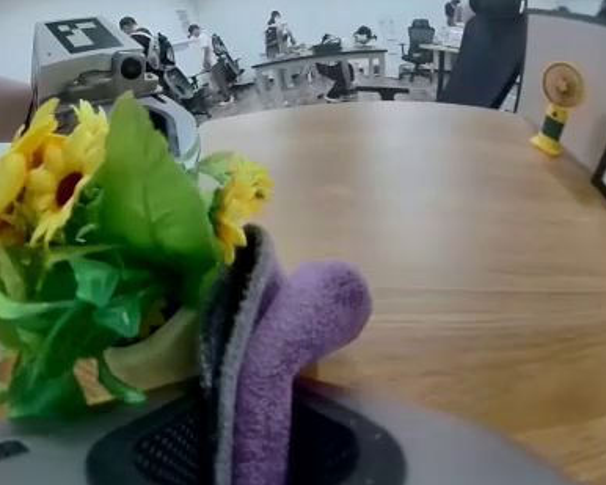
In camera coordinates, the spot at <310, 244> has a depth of 0.215 m.
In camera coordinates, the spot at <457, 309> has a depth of 0.158 m.
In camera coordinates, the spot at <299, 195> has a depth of 0.270 m.
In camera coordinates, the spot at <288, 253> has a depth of 0.210 m.
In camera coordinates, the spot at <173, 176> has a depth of 0.071 m.
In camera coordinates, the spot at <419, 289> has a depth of 0.173 m.
